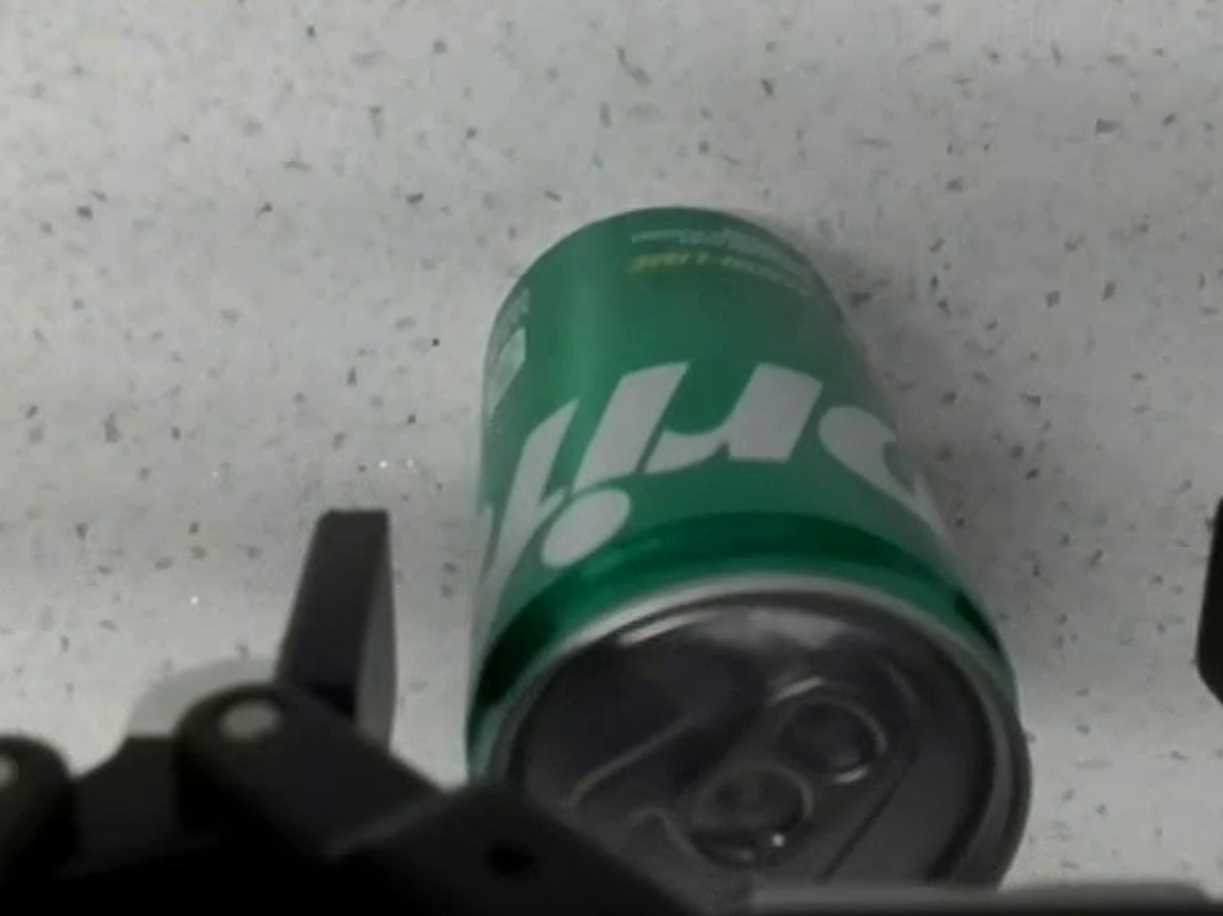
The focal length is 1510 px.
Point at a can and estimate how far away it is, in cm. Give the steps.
Location: (743, 682)
Edge pixels: (479, 574), (943, 534)
Span in the image = sqrt((943 - 479)^2 + (574 - 534)^2) = 466 px
Real span ≈ 4.8 cm
Depth = focal length * real span / span in the image = 1510 * 4.8 / 466 = 15.6 cm
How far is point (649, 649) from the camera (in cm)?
14.1
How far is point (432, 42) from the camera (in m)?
0.223
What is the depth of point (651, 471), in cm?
15.5
